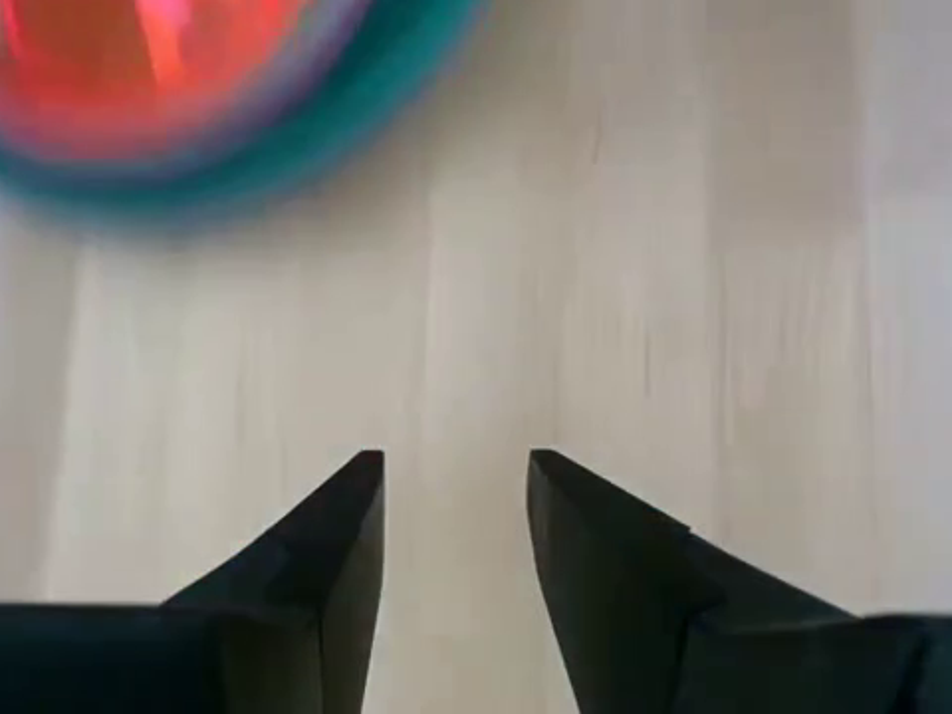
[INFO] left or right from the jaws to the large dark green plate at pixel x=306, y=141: left
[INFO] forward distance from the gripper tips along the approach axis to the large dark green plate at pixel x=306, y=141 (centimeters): 12
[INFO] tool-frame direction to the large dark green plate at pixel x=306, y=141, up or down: up
